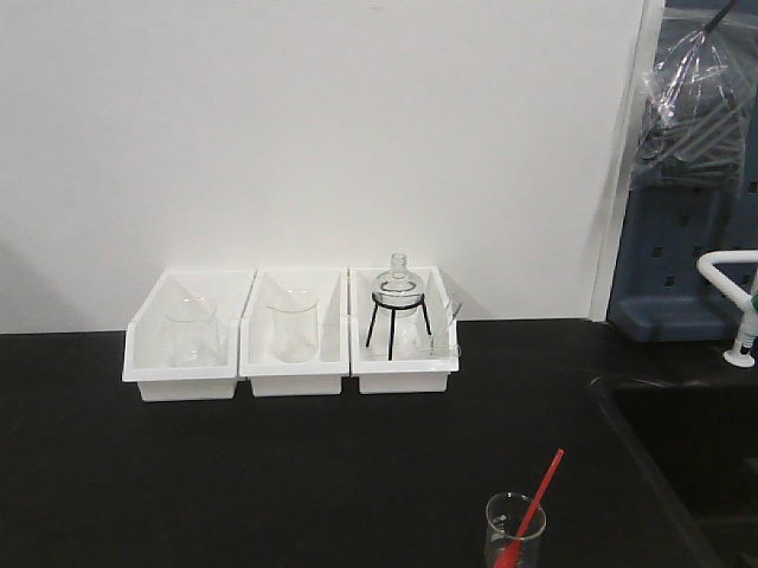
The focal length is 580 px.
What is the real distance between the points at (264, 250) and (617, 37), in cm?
65.0
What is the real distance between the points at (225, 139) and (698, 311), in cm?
84.5
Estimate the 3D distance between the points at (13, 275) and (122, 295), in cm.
17.5
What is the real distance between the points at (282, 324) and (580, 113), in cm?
60.2
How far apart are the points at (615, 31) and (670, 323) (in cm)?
47.5
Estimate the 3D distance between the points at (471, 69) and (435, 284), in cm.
35.0
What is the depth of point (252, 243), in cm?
98.4
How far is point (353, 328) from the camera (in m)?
0.842
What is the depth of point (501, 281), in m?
1.036
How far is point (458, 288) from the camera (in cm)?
103.7
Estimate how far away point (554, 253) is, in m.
1.020
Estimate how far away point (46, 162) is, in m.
0.910
